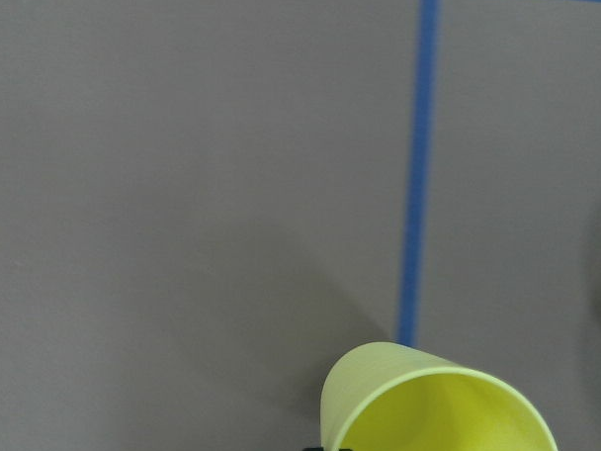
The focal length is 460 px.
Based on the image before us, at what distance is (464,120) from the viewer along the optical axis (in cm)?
25.9

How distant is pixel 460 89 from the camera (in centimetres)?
25.8

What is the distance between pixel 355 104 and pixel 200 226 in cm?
10.6

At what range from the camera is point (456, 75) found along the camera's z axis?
0.258 metres

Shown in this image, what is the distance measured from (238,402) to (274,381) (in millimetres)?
22

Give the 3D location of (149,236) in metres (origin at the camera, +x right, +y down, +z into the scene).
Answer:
(-0.078, 0.006, 0.238)

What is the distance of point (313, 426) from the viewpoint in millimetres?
250

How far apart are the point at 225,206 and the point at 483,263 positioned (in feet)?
0.485

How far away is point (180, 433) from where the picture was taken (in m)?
0.241

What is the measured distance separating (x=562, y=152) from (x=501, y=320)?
0.104m

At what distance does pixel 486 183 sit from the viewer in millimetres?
261

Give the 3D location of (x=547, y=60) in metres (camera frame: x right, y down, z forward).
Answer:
(0.142, -0.095, 0.266)

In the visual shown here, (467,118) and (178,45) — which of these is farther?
(467,118)

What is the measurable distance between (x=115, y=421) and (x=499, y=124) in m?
0.264

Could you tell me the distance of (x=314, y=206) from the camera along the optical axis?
0.815 ft

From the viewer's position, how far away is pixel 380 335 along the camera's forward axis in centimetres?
25.5

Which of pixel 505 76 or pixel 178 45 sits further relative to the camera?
pixel 505 76

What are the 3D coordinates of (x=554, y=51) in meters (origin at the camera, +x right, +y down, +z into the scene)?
(0.146, -0.100, 0.266)

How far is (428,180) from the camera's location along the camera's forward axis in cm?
25.7

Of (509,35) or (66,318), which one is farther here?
(509,35)

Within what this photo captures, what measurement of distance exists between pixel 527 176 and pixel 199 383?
0.216 m
